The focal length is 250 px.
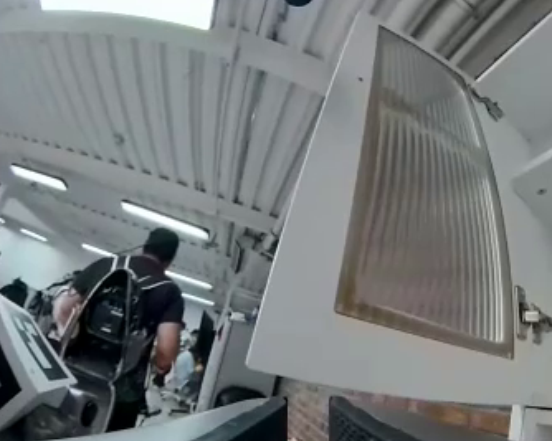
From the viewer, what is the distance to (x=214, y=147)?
236.9cm

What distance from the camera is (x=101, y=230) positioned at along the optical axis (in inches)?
157.58

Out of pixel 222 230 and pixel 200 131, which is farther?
pixel 222 230

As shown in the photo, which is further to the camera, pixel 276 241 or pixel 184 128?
pixel 276 241

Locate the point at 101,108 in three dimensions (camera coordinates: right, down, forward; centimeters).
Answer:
(-168.8, -115.1, 222.0)

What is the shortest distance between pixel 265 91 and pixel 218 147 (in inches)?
30.81

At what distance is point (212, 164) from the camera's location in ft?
8.465

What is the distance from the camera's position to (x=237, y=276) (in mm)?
4121

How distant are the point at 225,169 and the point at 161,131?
72.1 centimetres

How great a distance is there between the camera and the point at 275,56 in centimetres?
138.1

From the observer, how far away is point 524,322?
0.586 ft

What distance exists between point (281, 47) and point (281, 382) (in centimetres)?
243.5

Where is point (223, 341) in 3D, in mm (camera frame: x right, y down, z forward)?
(-451, 977, 1897)

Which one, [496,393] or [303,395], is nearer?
[496,393]

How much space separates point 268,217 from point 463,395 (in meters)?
2.987

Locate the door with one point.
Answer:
[428,215]

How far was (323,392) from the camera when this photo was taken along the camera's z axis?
44.61 inches

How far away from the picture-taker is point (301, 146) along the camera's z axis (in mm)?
2068
